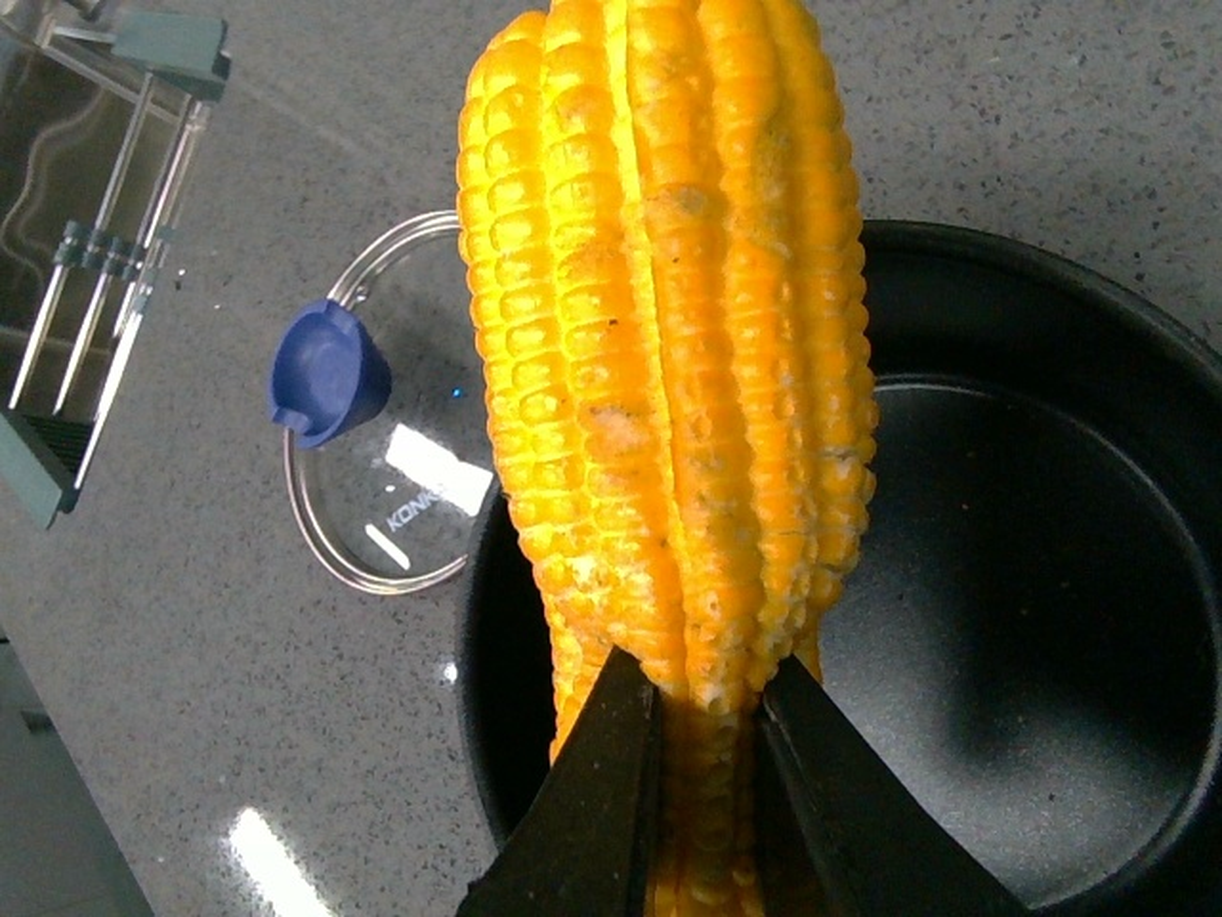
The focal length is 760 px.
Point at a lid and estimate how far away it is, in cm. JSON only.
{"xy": [388, 495], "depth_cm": 34.5}
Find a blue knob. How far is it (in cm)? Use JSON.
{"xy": [329, 386], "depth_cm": 30.2}
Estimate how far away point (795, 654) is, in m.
0.091
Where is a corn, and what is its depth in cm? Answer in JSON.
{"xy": [659, 214], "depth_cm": 8.1}
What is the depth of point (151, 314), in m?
0.525
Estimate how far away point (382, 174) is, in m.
0.386
